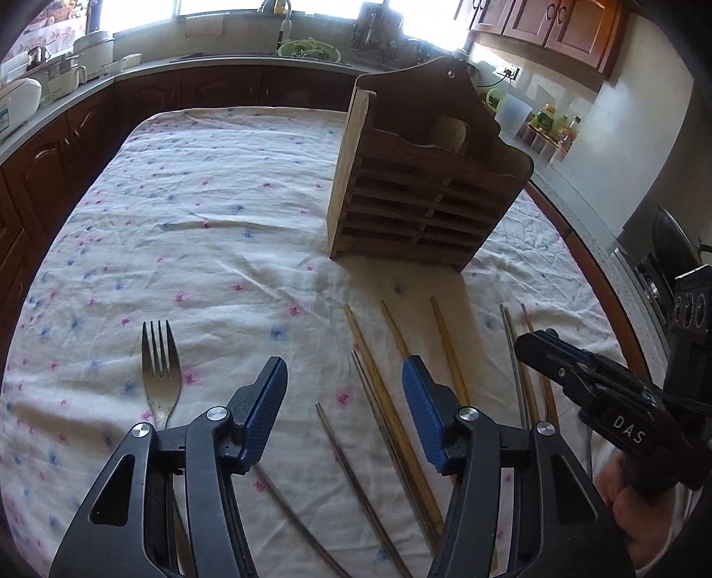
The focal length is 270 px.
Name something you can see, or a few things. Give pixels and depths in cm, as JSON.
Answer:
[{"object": "flowery cloth", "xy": [200, 213], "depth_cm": 22.8}]

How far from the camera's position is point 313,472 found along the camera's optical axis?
0.428 ft

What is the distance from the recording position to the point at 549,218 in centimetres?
49.4

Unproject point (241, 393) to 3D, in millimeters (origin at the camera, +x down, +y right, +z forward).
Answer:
(36, -36, 89)

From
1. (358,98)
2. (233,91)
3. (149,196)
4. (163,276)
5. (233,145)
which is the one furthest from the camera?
(233,91)

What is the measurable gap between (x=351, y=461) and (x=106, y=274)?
23.2 cm

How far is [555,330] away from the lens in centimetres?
24.9

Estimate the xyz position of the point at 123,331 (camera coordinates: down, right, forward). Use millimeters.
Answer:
(28, -153, 146)

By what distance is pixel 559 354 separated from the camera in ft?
0.43

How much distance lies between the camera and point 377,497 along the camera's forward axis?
0.417ft

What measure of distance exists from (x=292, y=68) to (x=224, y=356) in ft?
3.75

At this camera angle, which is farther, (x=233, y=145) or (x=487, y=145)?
(x=233, y=145)

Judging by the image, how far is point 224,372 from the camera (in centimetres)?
15.3

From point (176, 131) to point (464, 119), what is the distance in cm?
41.9

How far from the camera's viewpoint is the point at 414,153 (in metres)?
0.16

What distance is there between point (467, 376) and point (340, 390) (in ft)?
0.34

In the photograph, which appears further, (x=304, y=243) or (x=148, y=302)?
(x=304, y=243)

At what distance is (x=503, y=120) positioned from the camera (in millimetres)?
758
